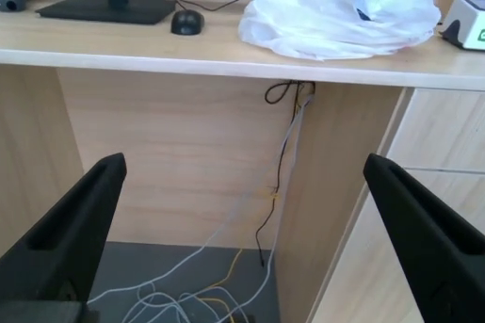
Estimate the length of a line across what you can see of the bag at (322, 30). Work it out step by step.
Real span ≈ 27.2 cm
Endpoints: (238, 30), (434, 30)
Span in the image = 434 − 238 = 196 px
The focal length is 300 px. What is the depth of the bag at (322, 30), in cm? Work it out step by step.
Distance from the camera = focal length × real span / span in the image = 300 × 27.2 / 196 = 41.6 cm
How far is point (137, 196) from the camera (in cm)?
118.2
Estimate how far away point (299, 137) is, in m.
0.94
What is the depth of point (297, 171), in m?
0.95
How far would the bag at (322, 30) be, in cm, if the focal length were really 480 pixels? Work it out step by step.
Distance from the camera = focal length × real span / span in the image = 480 × 27.2 / 196 = 66.6 cm
